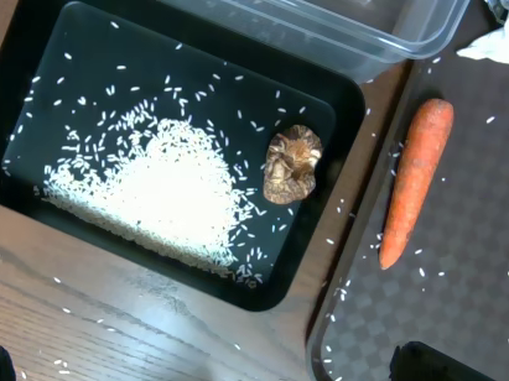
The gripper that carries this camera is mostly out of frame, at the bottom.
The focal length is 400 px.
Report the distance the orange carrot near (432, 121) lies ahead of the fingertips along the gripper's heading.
0.232 metres
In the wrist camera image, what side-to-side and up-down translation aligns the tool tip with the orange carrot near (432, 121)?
right by 0.172 metres and up by 0.009 metres
